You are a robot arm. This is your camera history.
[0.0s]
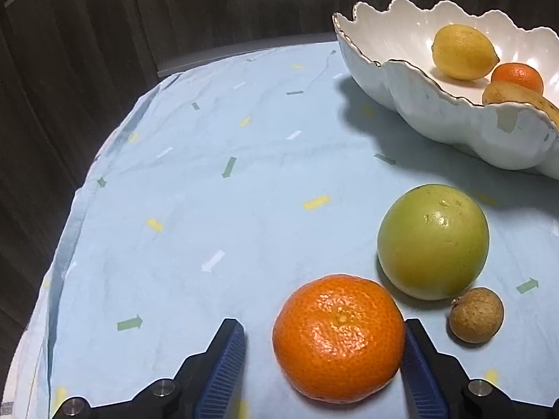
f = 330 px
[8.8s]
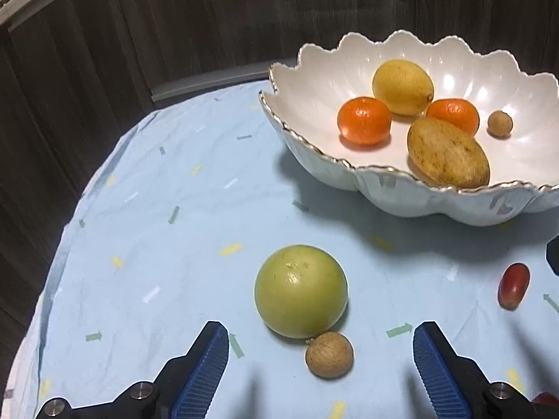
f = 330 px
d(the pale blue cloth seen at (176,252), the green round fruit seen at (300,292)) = 113 millimeters
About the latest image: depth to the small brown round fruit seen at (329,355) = 144 millimeters
